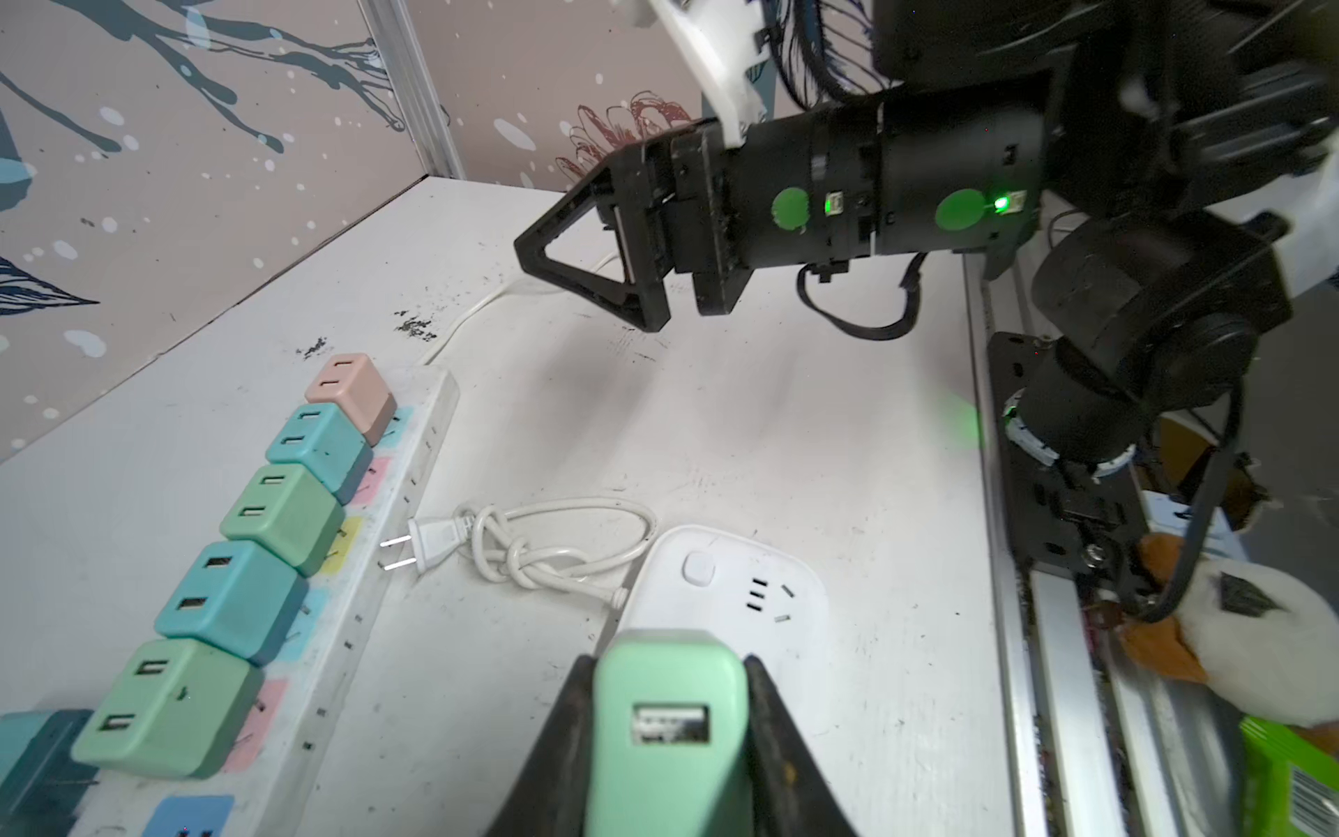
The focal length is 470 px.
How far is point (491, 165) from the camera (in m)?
0.719
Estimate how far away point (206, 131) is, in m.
0.484
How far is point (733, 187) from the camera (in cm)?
19.2
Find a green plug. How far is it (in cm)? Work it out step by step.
Pixel: (671, 681)
Edge pixels: (593, 733), (745, 733)
Apparent size = 745 − 593 = 152 px
Actual size ≈ 2.4 cm
Depth = focal length × actual size / apparent size = 470 × 2.4 / 152 = 7.4 cm
